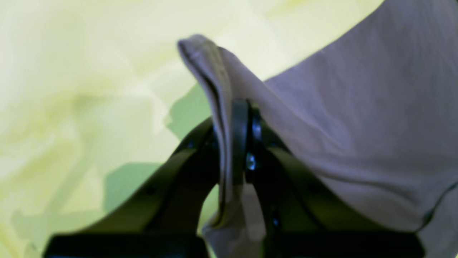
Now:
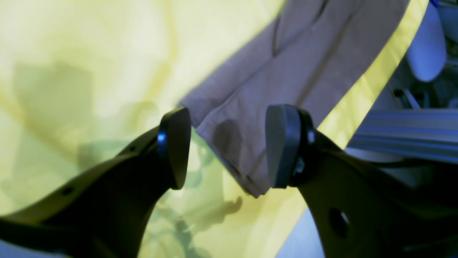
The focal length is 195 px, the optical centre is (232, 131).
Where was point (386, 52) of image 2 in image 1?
out of view
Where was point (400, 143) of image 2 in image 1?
out of view
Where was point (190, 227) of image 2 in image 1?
out of view
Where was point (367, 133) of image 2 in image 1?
out of view
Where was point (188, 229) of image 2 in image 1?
out of view
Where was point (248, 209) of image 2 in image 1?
out of view
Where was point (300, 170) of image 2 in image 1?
on the gripper
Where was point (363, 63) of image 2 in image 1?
out of view
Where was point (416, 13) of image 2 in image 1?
out of view
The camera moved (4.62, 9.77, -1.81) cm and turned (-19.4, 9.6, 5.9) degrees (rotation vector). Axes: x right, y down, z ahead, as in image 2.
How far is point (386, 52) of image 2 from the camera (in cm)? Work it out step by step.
Same point in image 1: out of view, so can't triangulate
Estimated depth ≈ 31.2 cm
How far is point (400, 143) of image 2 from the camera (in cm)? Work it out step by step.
Same point in image 1: out of view, so can't triangulate
Estimated depth ≈ 32.3 cm
